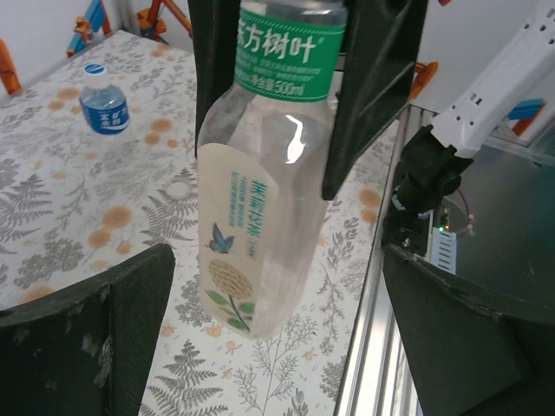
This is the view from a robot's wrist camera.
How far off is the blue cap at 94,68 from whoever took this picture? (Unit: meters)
Approximately 0.452 meters.
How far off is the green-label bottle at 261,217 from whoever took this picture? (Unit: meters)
Approximately 0.148 meters.
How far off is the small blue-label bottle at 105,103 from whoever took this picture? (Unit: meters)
Approximately 0.472 meters.
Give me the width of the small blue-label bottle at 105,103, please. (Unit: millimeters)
I'd estimate 58 millimeters.
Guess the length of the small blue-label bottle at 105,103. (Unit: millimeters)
98 millimeters.
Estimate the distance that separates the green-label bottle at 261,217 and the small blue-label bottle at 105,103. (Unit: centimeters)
About 42.6 centimeters, straight-line.
